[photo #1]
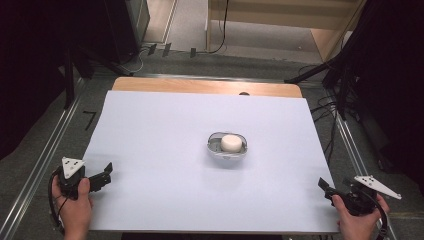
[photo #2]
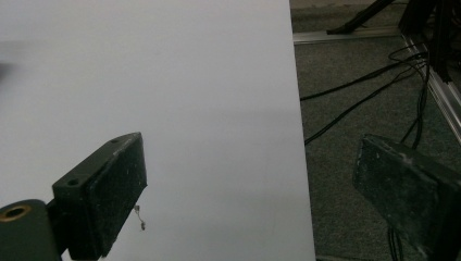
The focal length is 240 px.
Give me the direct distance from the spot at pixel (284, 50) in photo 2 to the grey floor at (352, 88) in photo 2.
approximately 103.7 centimeters
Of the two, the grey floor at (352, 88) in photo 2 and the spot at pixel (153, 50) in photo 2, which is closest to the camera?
the spot at pixel (153, 50) in photo 2
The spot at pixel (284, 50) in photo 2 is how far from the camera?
approximately 19.4 centimeters
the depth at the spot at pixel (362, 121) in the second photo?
approximately 97.2 centimeters
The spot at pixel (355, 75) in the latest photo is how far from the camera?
approximately 112.4 centimeters
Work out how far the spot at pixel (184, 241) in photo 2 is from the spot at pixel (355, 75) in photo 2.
approximately 122.6 centimeters
